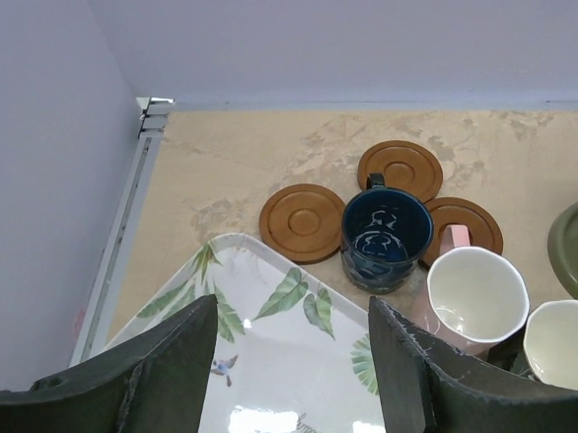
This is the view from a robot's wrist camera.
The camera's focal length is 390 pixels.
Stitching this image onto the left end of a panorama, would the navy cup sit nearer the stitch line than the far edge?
yes
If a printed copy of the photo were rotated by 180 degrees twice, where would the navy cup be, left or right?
right
